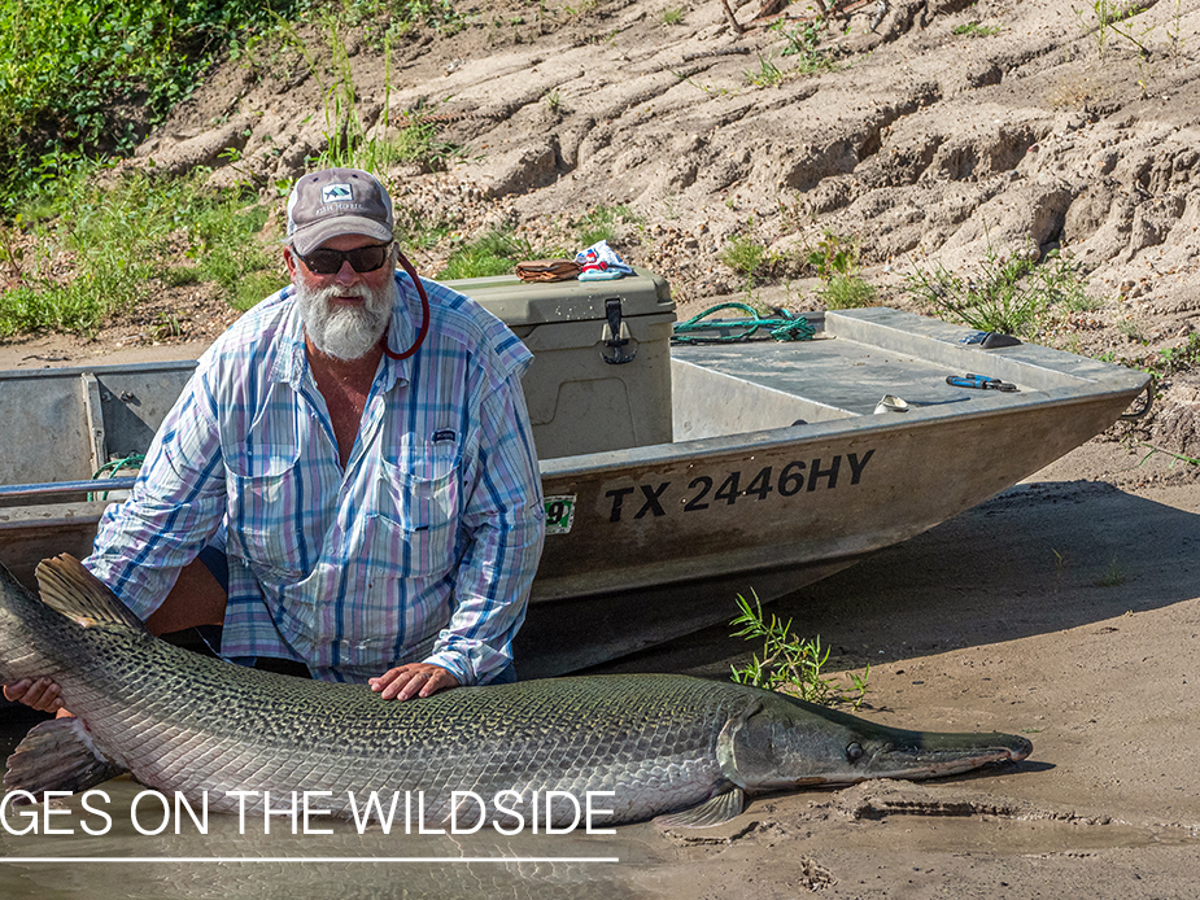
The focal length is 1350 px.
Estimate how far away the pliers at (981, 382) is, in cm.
527.7
